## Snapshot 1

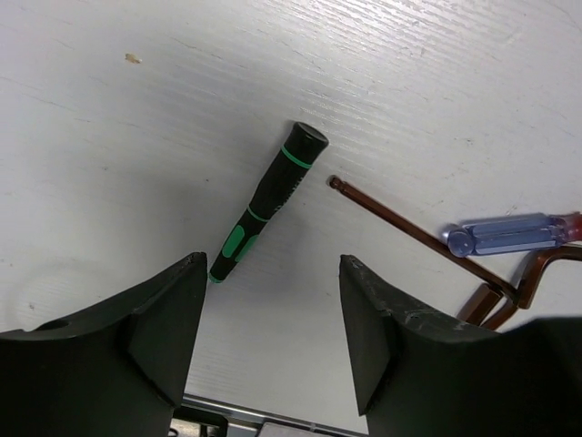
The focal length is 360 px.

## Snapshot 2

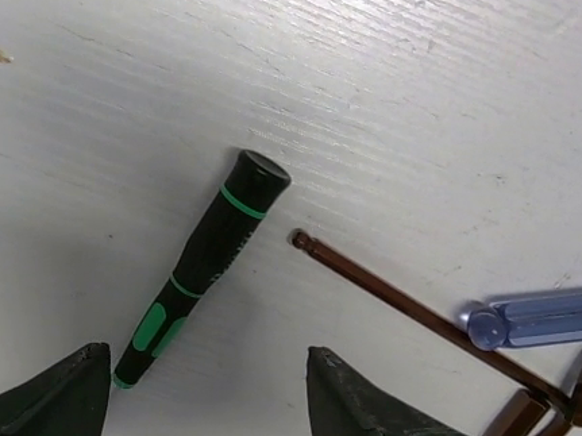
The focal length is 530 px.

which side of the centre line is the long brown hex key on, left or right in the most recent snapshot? Right
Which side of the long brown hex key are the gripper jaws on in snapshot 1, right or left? Left
